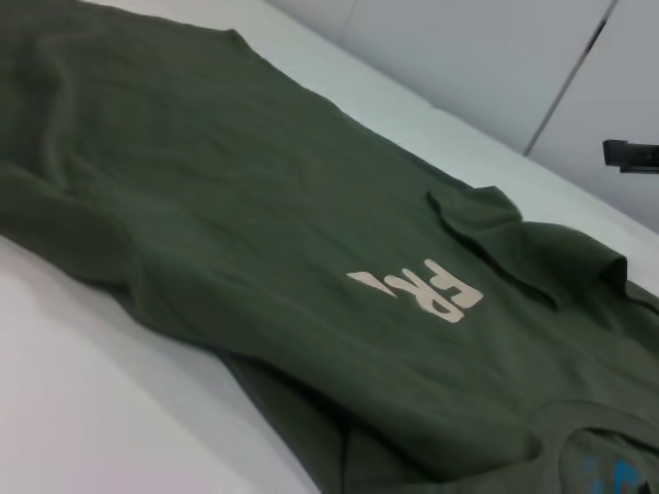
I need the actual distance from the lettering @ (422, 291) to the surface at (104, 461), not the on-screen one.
Just about 23.5 centimeters.
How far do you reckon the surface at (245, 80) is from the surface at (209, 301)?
It's about 43.6 centimeters.
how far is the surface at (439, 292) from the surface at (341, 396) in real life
Around 16.6 centimeters, point to point.
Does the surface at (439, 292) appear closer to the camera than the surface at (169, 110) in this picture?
yes
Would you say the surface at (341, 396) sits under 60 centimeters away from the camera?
yes
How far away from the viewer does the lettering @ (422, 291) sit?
I'd say 39.1 centimeters.
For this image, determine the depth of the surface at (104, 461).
About 20.1 centimeters from the camera.
